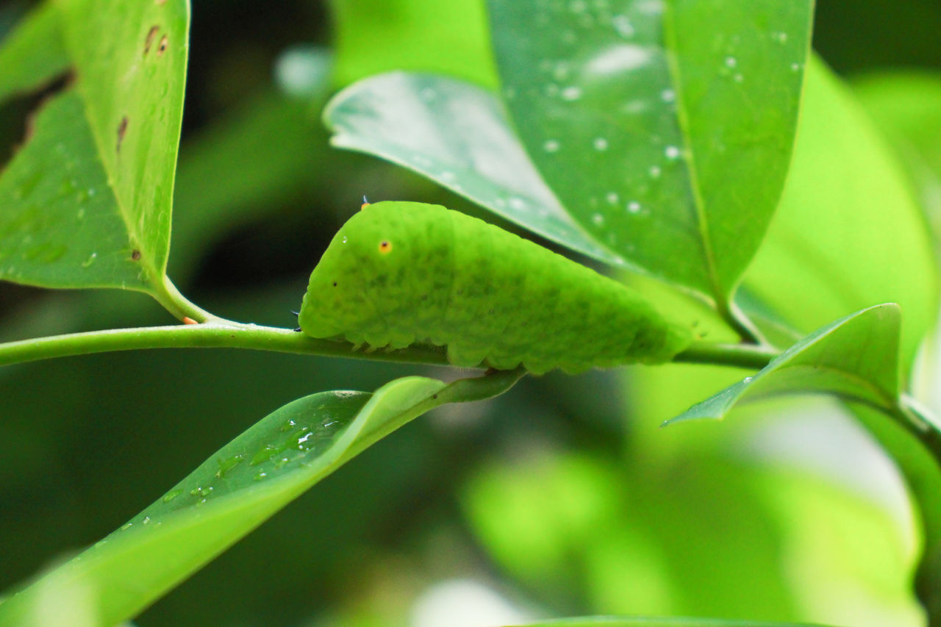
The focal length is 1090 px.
What's the z-distance of the green leaf located at x=453, y=149 from the camera in cm?
=> 12.1 centimeters
